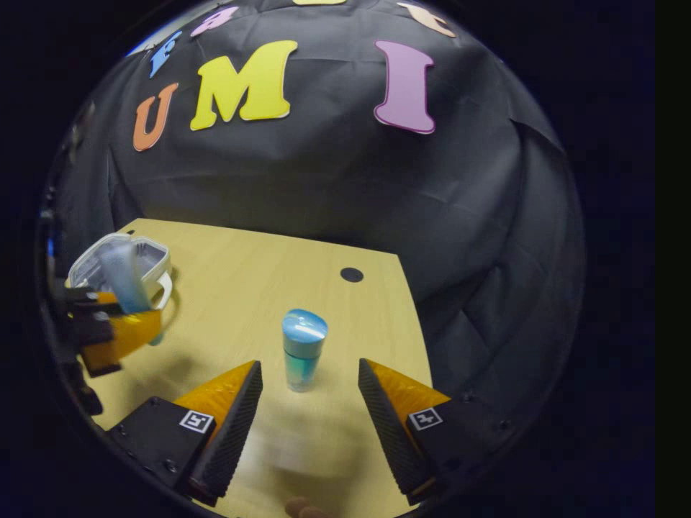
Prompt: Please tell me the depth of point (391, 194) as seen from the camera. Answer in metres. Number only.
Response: 0.624

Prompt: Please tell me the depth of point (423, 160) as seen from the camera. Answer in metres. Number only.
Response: 0.564

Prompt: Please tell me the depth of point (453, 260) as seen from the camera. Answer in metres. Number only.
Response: 0.742

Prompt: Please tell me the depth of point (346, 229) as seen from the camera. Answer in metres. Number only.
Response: 0.691

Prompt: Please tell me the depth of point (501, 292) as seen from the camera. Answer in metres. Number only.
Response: 0.724

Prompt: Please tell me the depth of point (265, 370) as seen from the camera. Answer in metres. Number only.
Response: 0.294

